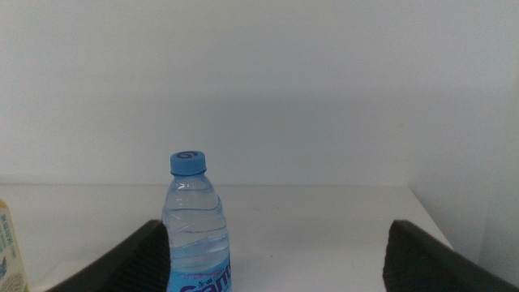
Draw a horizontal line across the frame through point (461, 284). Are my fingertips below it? no
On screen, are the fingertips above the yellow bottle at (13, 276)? yes
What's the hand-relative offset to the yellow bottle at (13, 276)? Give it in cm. left by 23.9 cm; down by 16.4 cm; forward by 17.9 cm
